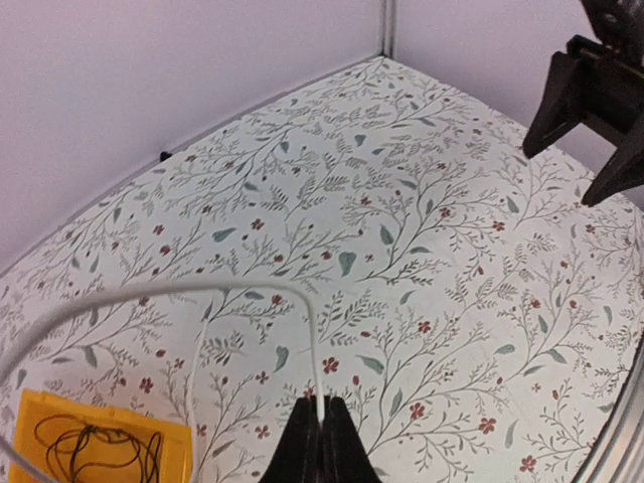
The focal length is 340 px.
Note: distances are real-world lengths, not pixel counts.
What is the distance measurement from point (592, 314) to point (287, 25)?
26.26 inches

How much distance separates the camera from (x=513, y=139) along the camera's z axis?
1.691 ft

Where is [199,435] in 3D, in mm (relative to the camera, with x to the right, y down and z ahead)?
(-115, 192, 281)

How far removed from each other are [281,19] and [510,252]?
0.539 m

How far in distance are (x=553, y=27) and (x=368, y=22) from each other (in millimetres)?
403

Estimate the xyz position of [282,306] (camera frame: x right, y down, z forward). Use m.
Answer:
(-0.039, 0.075, 0.362)

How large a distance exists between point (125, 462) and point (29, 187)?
42.7 cm

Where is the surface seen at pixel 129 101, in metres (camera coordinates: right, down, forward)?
(-0.296, -0.212, 0.452)

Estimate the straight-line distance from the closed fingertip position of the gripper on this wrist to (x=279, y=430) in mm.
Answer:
233

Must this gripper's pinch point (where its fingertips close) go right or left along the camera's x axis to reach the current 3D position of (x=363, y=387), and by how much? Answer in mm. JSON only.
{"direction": "right", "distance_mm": 42}

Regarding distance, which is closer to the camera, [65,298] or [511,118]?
[65,298]

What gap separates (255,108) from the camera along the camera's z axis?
2.028 feet

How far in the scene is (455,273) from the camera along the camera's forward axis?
1.220 ft

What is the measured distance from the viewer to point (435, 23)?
61.0 cm

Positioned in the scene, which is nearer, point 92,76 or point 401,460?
point 401,460

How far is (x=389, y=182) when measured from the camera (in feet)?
1.513

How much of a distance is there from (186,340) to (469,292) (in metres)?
0.316

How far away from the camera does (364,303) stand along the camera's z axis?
0.358 meters

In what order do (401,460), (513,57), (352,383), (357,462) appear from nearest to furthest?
1. (357,462)
2. (401,460)
3. (352,383)
4. (513,57)

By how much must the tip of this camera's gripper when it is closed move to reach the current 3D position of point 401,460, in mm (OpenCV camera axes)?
(75, 150, 166)

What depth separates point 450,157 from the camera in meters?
0.489

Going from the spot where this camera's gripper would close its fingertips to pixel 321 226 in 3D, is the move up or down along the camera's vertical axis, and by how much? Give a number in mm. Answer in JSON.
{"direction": "up", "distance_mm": 64}

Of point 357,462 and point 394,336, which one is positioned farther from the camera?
point 394,336

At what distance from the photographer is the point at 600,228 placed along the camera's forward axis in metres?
0.394

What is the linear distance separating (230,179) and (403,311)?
0.302 meters

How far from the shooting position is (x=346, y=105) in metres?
0.582

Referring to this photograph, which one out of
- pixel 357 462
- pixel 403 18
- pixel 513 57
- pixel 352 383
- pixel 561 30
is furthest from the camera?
pixel 403 18
